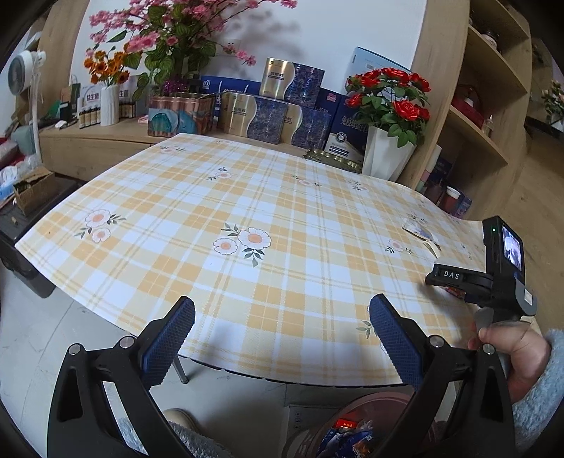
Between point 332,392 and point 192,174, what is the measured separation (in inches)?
27.44

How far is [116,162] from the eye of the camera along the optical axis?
0.64 m

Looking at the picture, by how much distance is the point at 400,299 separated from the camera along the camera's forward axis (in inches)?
9.14

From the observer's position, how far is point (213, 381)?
489 mm

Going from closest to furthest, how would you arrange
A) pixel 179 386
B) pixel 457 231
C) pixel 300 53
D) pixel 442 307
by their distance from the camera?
pixel 442 307, pixel 179 386, pixel 457 231, pixel 300 53

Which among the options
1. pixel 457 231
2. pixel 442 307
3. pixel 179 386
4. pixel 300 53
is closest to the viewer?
pixel 442 307

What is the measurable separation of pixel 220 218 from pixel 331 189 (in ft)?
0.86

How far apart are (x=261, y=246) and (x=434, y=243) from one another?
386 mm

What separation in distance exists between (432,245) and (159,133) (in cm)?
82.7

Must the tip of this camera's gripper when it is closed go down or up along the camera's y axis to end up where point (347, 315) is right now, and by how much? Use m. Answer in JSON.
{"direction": "down", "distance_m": 0.046}

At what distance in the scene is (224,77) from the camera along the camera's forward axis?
2.329ft

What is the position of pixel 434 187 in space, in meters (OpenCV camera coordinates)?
(0.598, -0.183, 0.672)

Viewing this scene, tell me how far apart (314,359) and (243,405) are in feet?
1.61

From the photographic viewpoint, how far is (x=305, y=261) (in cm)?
24.7

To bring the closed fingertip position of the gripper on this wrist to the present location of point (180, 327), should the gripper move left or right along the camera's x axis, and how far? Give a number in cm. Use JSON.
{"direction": "left", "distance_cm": 4.8}

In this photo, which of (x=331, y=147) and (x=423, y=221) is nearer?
(x=423, y=221)

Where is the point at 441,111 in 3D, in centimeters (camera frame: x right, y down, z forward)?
(50.0, -38.2, 45.2)

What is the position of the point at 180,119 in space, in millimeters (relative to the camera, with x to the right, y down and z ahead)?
(-316, -363, 566)

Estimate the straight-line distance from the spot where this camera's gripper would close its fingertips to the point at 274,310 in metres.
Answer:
0.07

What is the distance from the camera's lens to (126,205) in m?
0.24

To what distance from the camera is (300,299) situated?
7.99 inches

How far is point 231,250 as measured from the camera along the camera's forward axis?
232 mm

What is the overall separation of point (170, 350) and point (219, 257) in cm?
14.6

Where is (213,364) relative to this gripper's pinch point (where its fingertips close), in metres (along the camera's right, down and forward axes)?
(-0.049, 0.060, 0.002)

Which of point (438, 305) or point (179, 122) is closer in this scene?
point (438, 305)

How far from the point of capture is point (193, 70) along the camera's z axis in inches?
28.58

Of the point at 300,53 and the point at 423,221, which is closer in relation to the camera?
the point at 423,221
